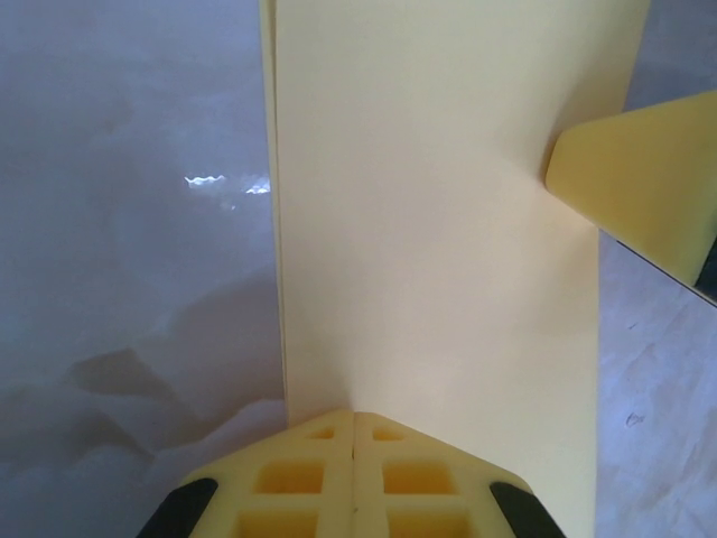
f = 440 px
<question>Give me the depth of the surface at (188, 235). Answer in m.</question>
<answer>0.069 metres</answer>
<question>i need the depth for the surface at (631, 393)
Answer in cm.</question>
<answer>16.0 centimetres</answer>
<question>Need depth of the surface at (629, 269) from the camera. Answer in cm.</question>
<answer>13.9 centimetres</answer>
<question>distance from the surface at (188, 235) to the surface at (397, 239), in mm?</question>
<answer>40 millimetres</answer>
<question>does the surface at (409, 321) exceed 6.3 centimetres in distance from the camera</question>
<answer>Yes</answer>
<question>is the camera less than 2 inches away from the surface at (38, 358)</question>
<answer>No</answer>
